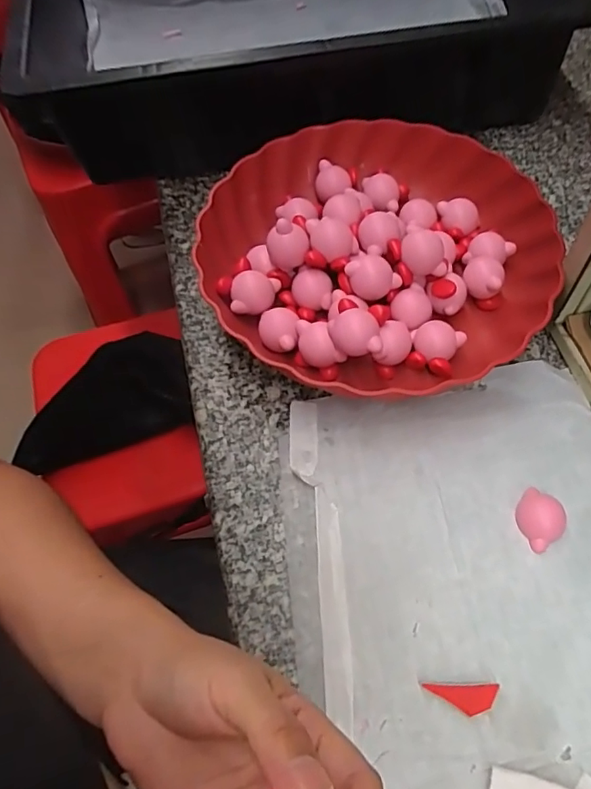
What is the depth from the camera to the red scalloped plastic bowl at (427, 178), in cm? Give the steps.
Edge pixels: (193, 258), (564, 258)
Real size parallel to the image plane ≈ 26.8 cm
Apparent size = 564 − 193 = 371 px
Focal length ≈ 510 px
Depth = focal length × real size ÷ apparent size = 510 × 26.8 ÷ 371 = 36.8 cm
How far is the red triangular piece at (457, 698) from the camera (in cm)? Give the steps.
Edge pixels: (422, 687), (499, 688)
Real size parallel to the image plane ≈ 3.9 cm
Apparent size = √((499 − 422)² + (688 − 687)²) = 77 px
Depth = focal length × real size ÷ apparent size = 510 × 3.9 ÷ 77 = 25.8 cm
